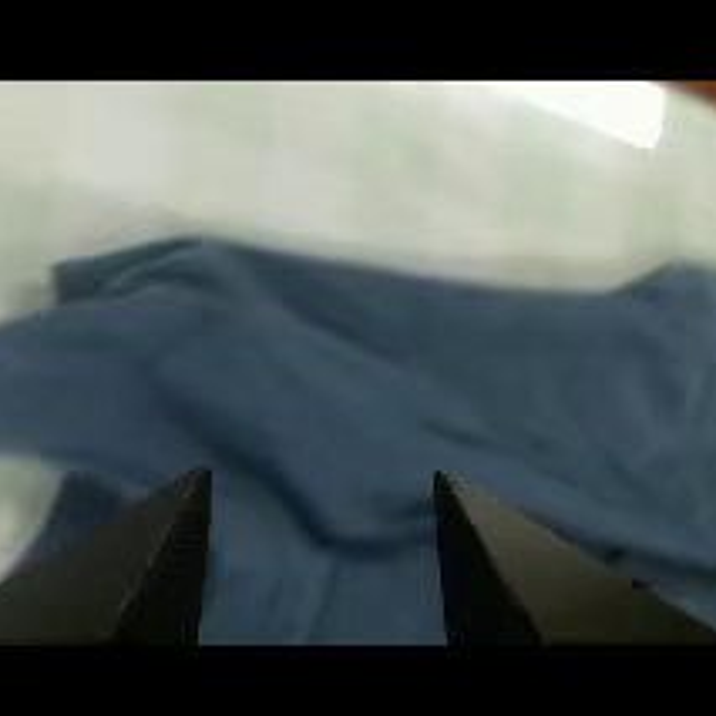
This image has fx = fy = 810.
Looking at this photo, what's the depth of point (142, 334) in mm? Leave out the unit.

296

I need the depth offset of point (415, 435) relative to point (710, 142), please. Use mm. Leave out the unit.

-92

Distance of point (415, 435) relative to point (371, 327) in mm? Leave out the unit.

51

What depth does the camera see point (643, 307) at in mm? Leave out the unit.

415

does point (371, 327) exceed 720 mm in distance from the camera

No.

